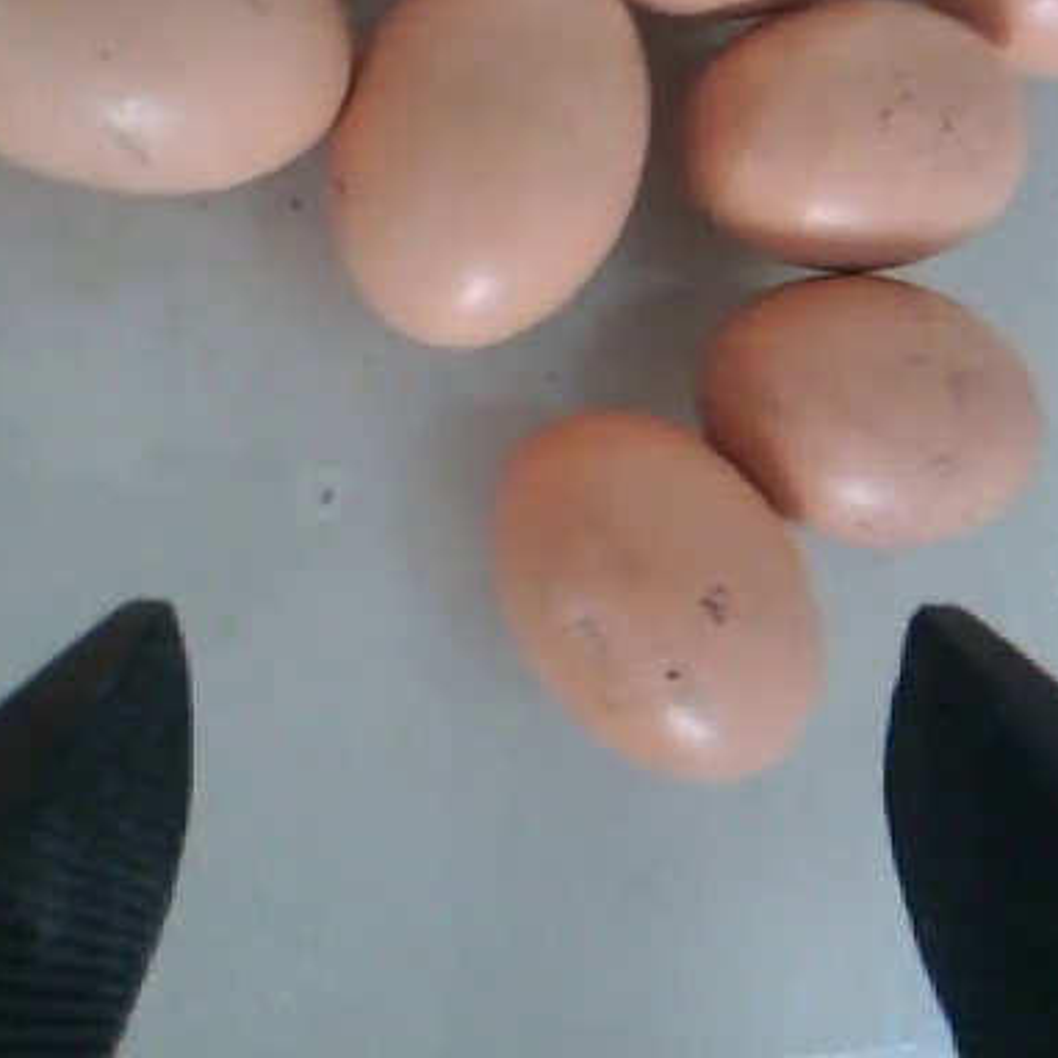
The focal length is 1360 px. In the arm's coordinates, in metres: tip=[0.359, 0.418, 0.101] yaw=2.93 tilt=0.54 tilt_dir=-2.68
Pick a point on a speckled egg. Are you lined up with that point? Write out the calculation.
Speckled egg: pixel (657, 591)
Spot straight below the gripper: (268, 523)
Gap right in the image ≈ 0.041 m
Gap up in the image ≈ -0.004 m
Image right, in the arm's axes = (cos(yaw), sin(yaw)) = (cos(2.93), sin(2.93)) = (-0.978, 0.210)
Image up, in the arm's axes = (-sin(yaw), cos(yaw)) = (-0.210, -0.978)
Move = gap right × image right + gap up × image up = 0.041 × (-0.978, 0.210) + (-0.004) × (-0.210, -0.978) = (-0.039, 0.013) m
Target = tip + move = (0.359, 0.418) + (-0.039, 0.013) = (0.320, 0.431) m
Distance to move = √((-0.039)² + 0.013²) = 0.041 m
Lined up (within 0.02 m)? 0.041 ≥ 0.02, so no
